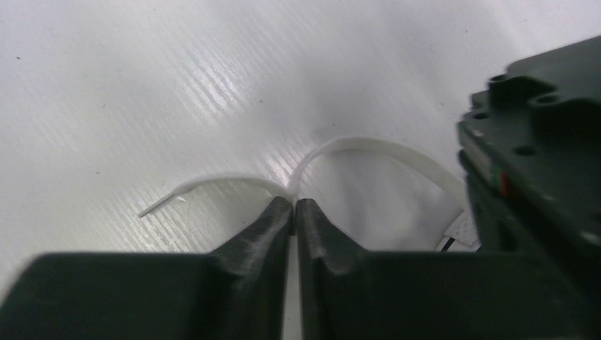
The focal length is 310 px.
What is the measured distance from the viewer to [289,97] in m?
0.158

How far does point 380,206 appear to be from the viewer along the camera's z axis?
0.532ft

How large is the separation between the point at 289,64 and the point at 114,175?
10.1 centimetres

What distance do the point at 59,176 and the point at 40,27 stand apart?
0.231ft

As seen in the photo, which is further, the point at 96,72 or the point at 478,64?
the point at 478,64

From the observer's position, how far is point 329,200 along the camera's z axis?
0.518 ft

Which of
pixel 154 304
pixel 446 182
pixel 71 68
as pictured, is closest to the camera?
pixel 154 304

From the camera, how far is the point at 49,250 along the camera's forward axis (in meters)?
0.134

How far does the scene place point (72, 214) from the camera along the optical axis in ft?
0.450

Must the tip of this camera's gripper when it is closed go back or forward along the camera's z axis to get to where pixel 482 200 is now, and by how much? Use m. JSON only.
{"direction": "back", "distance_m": 0.076}

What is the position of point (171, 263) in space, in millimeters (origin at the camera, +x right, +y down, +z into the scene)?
(-14, 11, 34)

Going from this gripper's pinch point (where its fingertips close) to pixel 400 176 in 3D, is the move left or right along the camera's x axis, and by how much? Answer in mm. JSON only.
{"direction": "right", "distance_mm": 58}

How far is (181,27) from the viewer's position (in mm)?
152

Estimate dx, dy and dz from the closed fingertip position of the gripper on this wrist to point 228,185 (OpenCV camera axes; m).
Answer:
(-0.032, -0.010, 0.000)

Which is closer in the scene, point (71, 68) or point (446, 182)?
point (71, 68)

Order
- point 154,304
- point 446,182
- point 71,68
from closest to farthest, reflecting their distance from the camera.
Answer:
point 154,304
point 71,68
point 446,182

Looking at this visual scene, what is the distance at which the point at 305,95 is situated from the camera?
16.0 centimetres

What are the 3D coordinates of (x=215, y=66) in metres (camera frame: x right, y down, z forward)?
(-0.041, -0.051, 0.153)

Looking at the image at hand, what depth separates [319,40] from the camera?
0.536 feet

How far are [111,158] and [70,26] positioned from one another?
66mm

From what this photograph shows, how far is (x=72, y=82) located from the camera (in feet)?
0.464

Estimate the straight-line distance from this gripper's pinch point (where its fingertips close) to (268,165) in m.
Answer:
0.024

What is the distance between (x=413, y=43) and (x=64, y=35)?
17.9 centimetres

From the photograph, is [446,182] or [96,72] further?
[446,182]

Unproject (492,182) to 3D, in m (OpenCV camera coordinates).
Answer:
(0.041, 0.003, 0.064)

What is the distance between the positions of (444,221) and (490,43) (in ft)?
0.359

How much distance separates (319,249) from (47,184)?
130 millimetres
